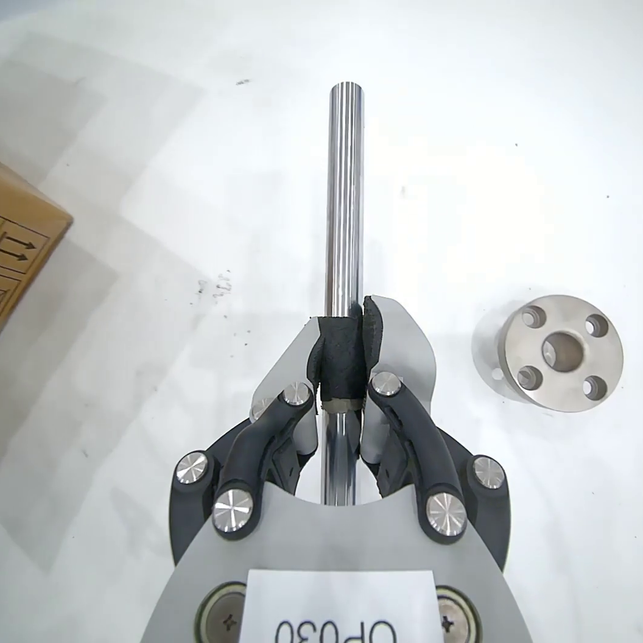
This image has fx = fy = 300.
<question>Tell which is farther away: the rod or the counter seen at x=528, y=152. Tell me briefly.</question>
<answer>The counter, I'd say.</answer>
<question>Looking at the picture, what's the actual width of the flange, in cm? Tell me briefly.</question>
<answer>6.1 centimetres or so.</answer>
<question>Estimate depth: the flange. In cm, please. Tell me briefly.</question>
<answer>Maybe 14.3 centimetres.</answer>
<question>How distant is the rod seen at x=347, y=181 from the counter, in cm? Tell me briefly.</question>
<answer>It's about 14.0 centimetres.</answer>
